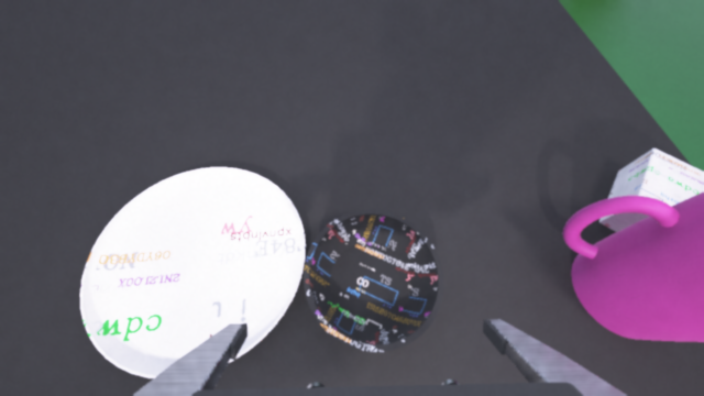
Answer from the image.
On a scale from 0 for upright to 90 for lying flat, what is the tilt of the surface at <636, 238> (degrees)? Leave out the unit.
2
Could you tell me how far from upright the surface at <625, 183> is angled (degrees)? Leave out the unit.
0
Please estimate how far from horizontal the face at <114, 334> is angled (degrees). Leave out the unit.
24
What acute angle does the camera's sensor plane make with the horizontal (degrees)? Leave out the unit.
29
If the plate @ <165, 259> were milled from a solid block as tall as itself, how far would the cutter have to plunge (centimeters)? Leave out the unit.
0.9
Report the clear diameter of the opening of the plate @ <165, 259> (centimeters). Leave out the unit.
15.1
